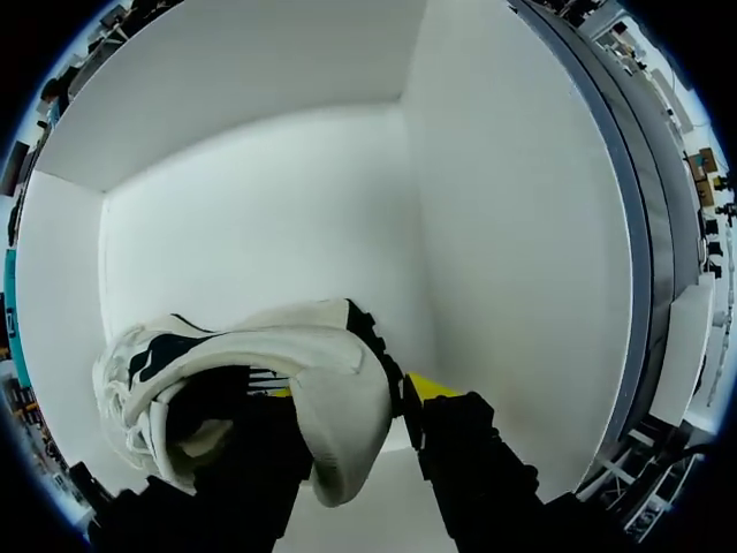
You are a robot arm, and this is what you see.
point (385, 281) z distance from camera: 16.8 centimetres
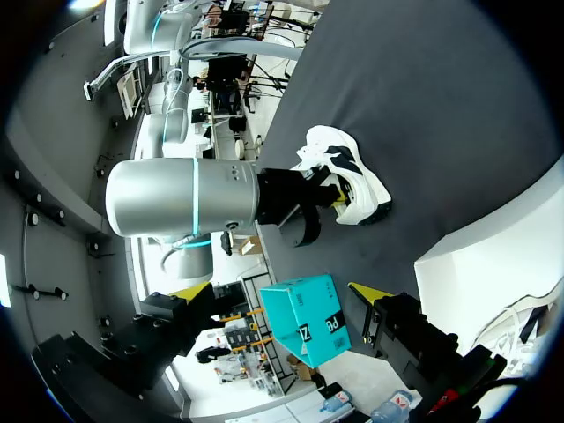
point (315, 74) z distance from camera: 43.9 centimetres
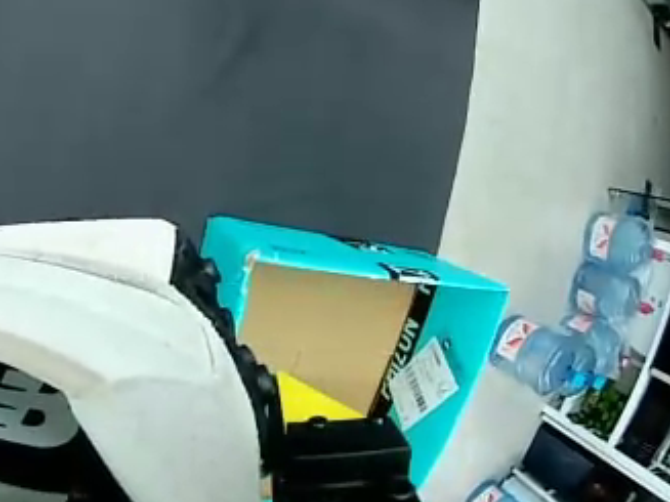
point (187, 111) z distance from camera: 38.6 centimetres
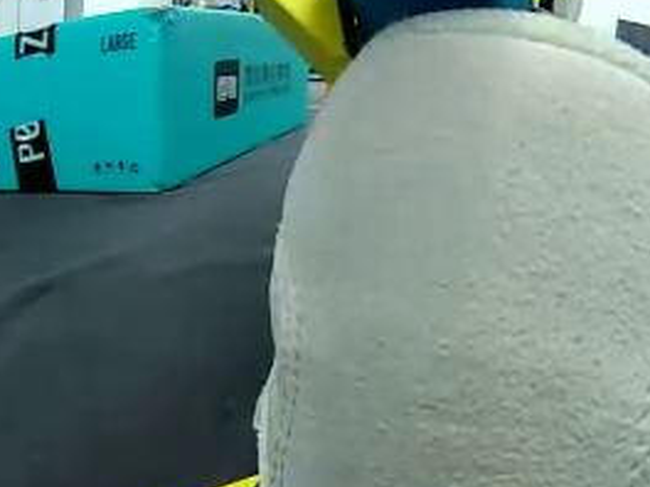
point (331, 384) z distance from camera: 6.3 centimetres
